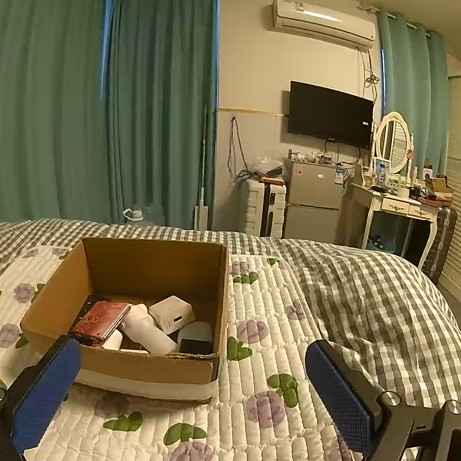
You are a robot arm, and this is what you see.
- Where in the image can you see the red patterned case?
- (101, 318)
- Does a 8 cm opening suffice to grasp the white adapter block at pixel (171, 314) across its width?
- yes
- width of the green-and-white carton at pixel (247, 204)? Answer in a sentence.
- I can't spot any green-and-white carton.
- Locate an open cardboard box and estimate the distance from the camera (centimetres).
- (54, 303), 31.9 cm
